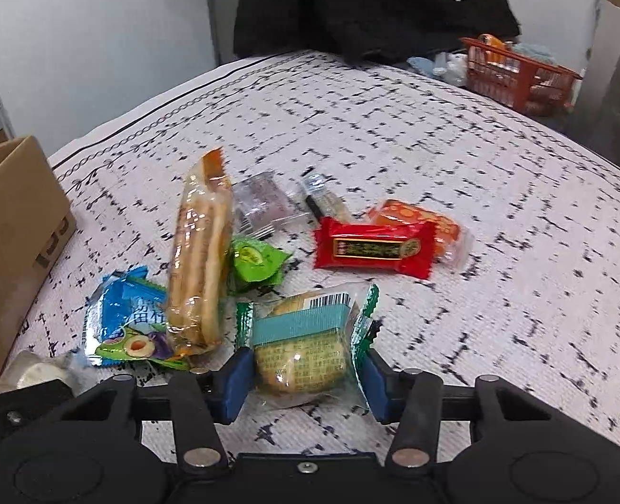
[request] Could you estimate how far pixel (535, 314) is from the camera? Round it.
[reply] I'd say 0.17 metres.
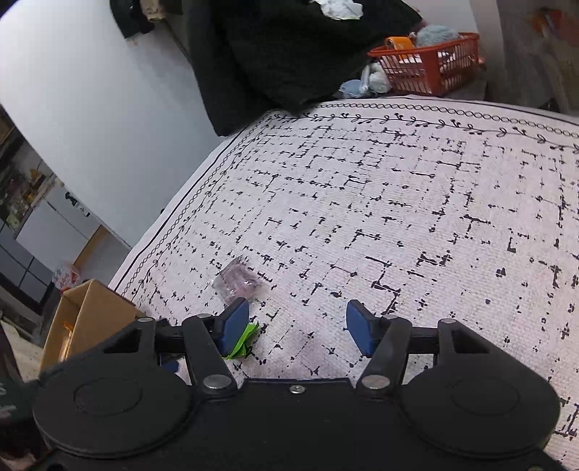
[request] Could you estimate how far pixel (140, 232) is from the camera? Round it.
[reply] I'd say 1.26 metres.
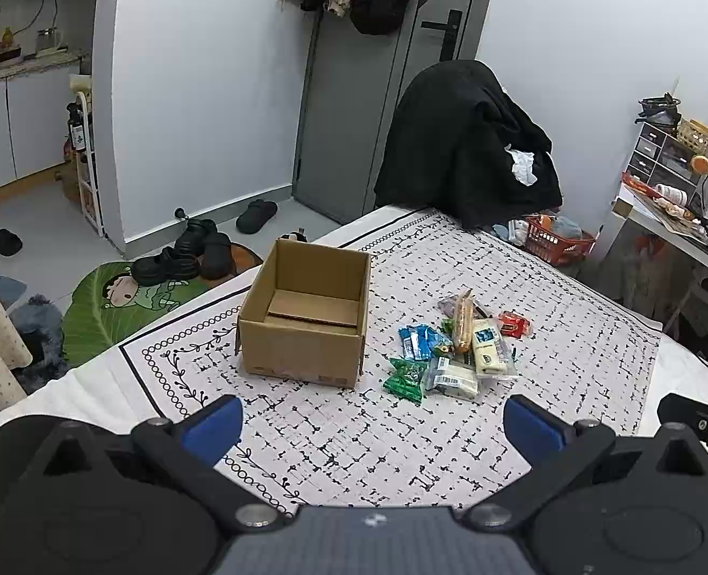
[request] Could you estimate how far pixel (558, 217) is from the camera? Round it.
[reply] I'd say 0.96 metres.
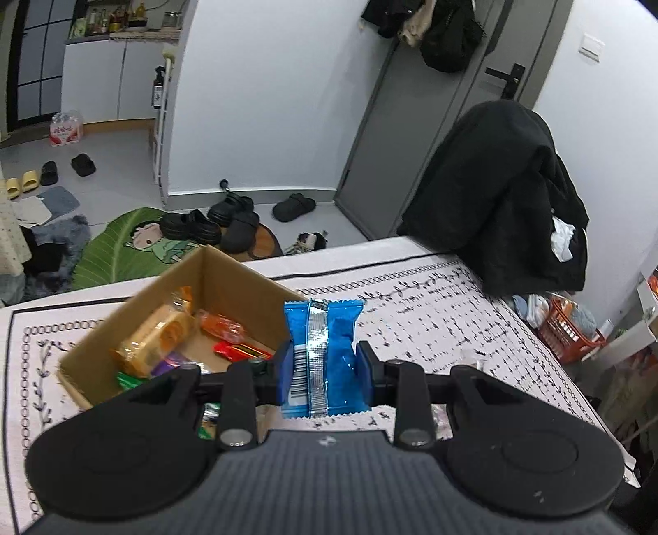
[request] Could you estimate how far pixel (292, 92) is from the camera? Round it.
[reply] I'd say 1.14 metres.
